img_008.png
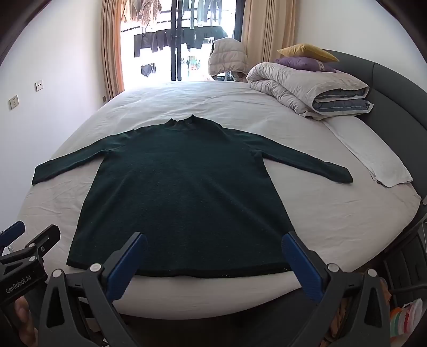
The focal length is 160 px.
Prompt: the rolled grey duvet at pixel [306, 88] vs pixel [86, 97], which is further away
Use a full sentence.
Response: Between pixel [86, 97] and the rolled grey duvet at pixel [306, 88], the one that lies farther from the camera is pixel [86, 97].

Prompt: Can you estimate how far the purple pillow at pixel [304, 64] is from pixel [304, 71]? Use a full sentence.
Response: The purple pillow at pixel [304, 64] lies at a distance from pixel [304, 71] of about 9.8 centimeters.

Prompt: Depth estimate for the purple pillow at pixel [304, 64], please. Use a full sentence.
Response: The scene depth at the purple pillow at pixel [304, 64] is 74.9 centimeters.

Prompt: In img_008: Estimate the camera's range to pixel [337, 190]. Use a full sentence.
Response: Relative to the camera, pixel [337, 190] sits at a depth of 38.4 centimeters.

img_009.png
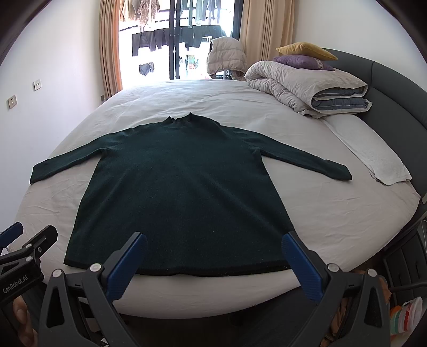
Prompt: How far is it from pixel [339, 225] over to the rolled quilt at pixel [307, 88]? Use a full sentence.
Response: The straight-line distance between pixel [339, 225] and the rolled quilt at pixel [307, 88] is 77.4 centimeters.

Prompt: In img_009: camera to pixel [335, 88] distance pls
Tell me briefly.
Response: The camera sees pixel [335, 88] at a depth of 66.4 centimeters.

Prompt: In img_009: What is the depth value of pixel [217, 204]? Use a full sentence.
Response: The distance from the camera to pixel [217, 204] comes out to 31.9 centimeters.

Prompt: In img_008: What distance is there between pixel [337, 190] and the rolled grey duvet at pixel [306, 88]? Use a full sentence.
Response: As the crow flies, pixel [337, 190] to the rolled grey duvet at pixel [306, 88] is 65.7 centimeters.

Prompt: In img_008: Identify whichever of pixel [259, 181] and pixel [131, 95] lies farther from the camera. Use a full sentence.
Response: Looking at pixel [259, 181] and pixel [131, 95], the one further back is pixel [131, 95].

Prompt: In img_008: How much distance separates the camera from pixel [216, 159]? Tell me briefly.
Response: The range from the camera to pixel [216, 159] is 43.6 centimeters.

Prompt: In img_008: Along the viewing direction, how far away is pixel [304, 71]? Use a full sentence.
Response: From where the picture was taken, pixel [304, 71] is about 73.3 centimeters away.

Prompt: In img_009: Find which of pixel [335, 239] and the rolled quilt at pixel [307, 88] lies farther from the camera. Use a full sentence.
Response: For pixel [335, 239] versus the rolled quilt at pixel [307, 88], the deeper object is the rolled quilt at pixel [307, 88].

